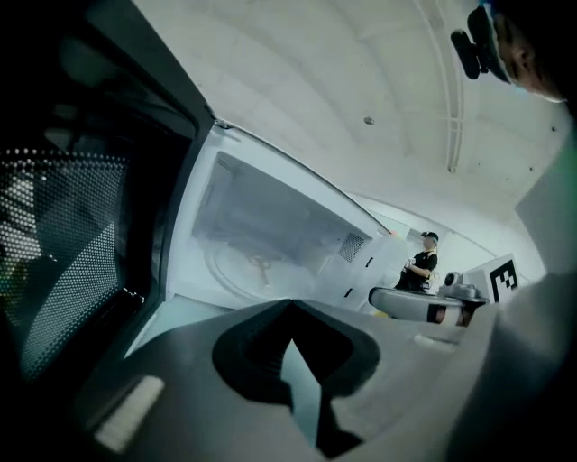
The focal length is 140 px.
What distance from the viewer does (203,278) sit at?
0.178 m

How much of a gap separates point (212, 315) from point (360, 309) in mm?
279

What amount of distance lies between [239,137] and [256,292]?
22.8 centimetres

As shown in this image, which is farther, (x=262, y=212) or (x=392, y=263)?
(x=262, y=212)

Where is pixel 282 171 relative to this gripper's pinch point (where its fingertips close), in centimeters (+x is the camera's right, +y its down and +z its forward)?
(-1.7, -12.3, 3.9)

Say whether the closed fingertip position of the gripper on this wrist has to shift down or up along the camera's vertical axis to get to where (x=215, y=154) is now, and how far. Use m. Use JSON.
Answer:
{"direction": "up", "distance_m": 0.136}

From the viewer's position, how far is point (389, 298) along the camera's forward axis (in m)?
0.115

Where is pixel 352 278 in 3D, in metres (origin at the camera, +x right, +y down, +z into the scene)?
(0.123, 0.092, 0.250)

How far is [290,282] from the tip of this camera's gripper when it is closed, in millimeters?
203

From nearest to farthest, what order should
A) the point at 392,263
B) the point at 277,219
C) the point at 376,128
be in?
1. the point at 392,263
2. the point at 277,219
3. the point at 376,128

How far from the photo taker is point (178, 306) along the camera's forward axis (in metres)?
0.153

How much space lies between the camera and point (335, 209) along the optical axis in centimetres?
18.7

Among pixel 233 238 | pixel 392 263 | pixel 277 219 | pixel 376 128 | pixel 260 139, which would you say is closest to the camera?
pixel 260 139

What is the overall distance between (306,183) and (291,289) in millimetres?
219

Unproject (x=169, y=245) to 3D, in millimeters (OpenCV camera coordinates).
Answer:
(-136, 16, 123)

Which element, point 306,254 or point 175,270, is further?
point 306,254

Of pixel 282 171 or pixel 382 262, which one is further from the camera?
pixel 382 262

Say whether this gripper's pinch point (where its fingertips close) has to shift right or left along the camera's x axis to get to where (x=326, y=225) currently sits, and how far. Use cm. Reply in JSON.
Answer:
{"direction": "right", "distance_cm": 9.2}

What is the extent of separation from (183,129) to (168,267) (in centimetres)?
15.6

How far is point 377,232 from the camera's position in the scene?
0.228m

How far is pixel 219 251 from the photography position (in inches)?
10.76

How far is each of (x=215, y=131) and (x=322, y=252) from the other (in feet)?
1.056

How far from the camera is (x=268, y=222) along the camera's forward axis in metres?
0.444

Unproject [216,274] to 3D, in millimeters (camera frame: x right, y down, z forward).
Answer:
(-122, 71, 205)

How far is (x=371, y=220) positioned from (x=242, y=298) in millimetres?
250

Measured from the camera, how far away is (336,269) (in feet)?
0.936

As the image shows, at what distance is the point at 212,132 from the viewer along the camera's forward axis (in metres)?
0.110
